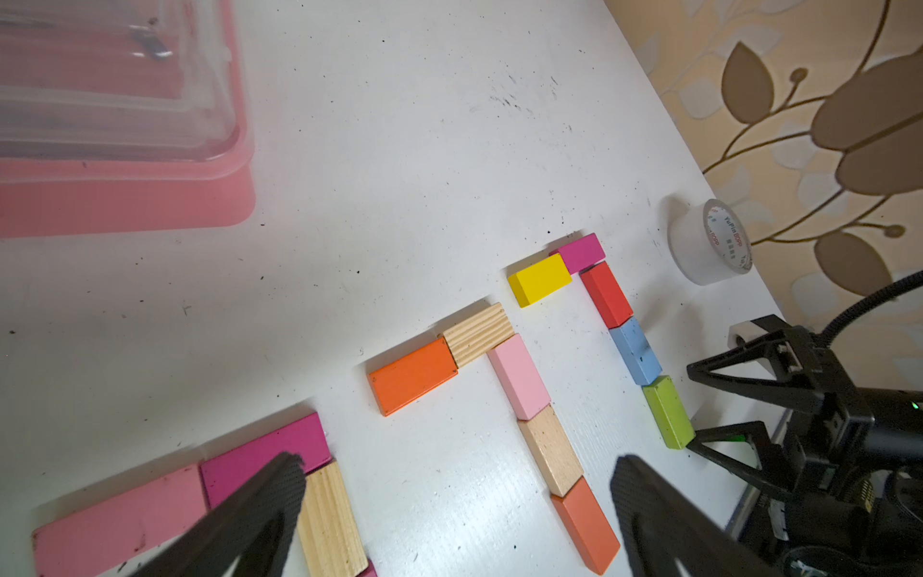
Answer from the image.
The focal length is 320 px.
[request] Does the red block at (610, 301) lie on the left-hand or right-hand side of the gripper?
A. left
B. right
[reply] B. right
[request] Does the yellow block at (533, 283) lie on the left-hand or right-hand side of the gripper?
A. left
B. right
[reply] B. right
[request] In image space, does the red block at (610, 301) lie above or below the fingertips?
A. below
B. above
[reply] B. above
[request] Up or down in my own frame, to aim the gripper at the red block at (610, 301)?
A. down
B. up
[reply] A. down
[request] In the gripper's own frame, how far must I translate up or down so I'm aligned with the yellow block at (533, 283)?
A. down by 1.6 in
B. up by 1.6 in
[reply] A. down by 1.6 in
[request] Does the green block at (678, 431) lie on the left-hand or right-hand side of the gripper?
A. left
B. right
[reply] B. right
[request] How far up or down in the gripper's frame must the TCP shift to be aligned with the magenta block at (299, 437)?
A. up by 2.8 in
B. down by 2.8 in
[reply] B. down by 2.8 in
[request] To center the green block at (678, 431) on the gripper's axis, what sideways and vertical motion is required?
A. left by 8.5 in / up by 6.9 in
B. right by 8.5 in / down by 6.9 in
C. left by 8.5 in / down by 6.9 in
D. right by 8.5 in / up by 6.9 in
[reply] B. right by 8.5 in / down by 6.9 in
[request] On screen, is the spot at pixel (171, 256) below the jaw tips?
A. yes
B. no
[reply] B. no
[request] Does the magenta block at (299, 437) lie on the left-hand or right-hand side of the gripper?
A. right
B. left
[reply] B. left
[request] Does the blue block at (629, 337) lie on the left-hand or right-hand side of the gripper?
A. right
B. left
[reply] A. right
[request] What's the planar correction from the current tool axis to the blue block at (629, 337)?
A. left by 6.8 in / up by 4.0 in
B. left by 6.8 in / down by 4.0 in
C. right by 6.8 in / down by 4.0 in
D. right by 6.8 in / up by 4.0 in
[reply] C. right by 6.8 in / down by 4.0 in
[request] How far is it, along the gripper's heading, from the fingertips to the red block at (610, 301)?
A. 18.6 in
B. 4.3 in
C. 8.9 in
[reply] C. 8.9 in
